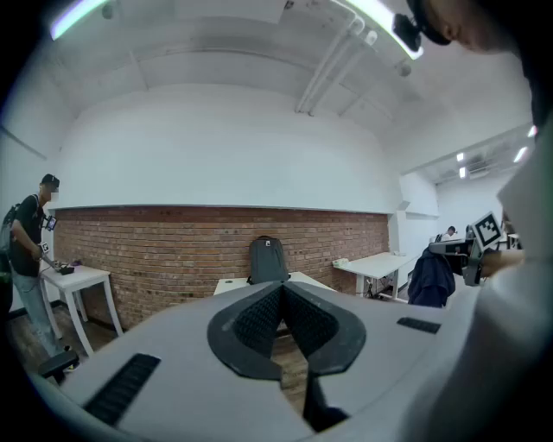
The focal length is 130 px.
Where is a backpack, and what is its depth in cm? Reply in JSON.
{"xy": [268, 262], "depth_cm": 97.9}
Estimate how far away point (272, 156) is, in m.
1.209
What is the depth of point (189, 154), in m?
0.975
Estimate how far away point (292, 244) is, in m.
1.321
